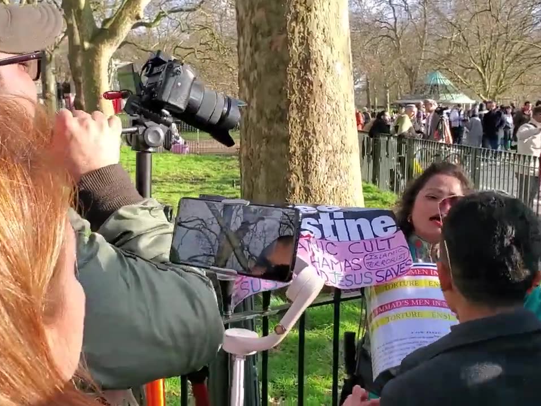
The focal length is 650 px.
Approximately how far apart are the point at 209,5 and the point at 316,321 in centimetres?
2275

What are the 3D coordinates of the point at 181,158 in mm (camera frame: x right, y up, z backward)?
(-2909, 1459, -21057)

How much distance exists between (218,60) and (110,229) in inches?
1084

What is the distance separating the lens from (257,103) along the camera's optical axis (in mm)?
5257

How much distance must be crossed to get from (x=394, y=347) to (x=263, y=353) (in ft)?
2.39

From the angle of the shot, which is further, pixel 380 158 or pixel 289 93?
pixel 380 158

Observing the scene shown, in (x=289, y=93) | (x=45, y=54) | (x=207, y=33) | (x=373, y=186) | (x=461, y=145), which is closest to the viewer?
(x=45, y=54)

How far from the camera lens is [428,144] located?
10824 millimetres

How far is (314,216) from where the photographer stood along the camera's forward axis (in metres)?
2.05

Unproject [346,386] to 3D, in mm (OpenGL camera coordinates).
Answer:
(261, -628, -2220)

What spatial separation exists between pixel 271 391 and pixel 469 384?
97.7 inches

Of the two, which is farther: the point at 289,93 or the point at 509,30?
the point at 509,30

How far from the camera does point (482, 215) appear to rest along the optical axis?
5.54 feet

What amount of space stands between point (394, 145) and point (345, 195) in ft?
24.0

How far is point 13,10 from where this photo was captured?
162 cm

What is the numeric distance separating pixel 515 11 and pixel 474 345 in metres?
33.4

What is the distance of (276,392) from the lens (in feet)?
12.7

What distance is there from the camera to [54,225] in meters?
0.88

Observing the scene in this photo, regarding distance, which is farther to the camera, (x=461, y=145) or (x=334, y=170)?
(x=461, y=145)

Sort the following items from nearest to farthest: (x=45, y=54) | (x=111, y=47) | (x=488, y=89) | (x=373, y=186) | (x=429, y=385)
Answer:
(x=429, y=385) → (x=45, y=54) → (x=373, y=186) → (x=111, y=47) → (x=488, y=89)

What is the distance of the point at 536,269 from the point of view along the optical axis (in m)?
1.72

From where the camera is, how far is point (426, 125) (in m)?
18.9

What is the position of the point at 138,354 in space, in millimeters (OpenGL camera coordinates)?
(-235, -270, -1149)
